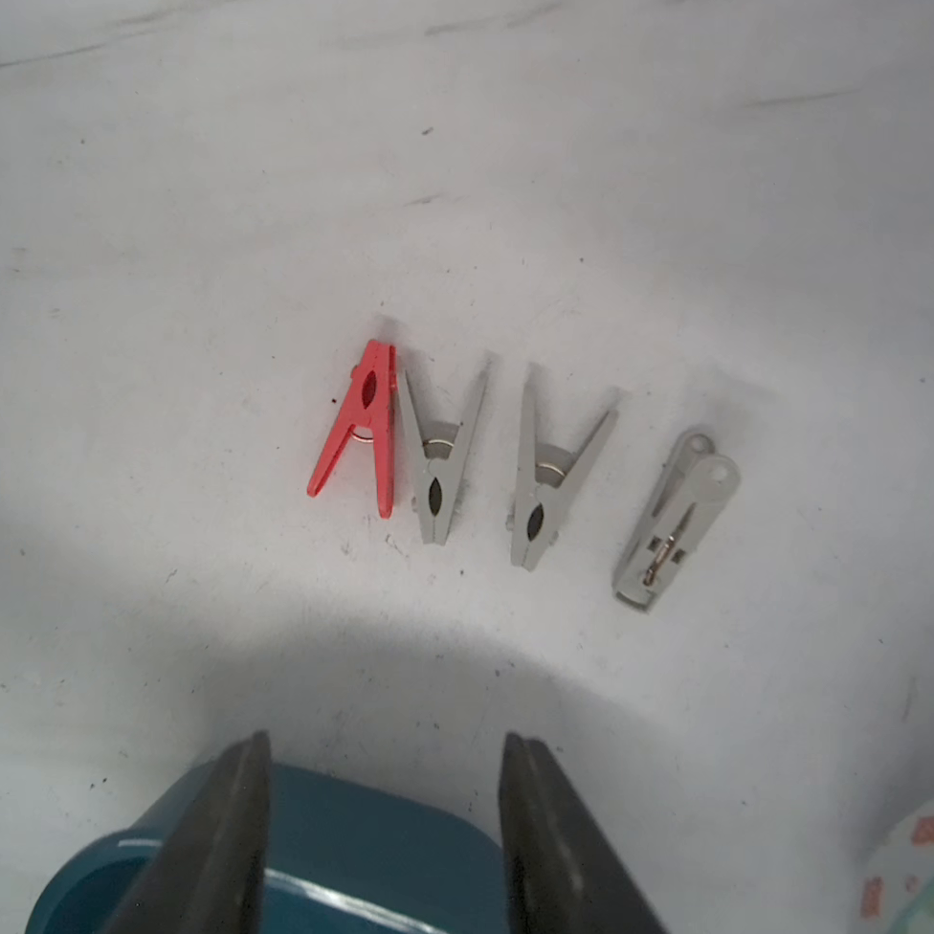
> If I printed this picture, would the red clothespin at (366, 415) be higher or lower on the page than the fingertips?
In the picture, the red clothespin at (366, 415) appears higher than the fingertips.
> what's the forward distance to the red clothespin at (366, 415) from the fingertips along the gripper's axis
13.3 centimeters along the approach axis.
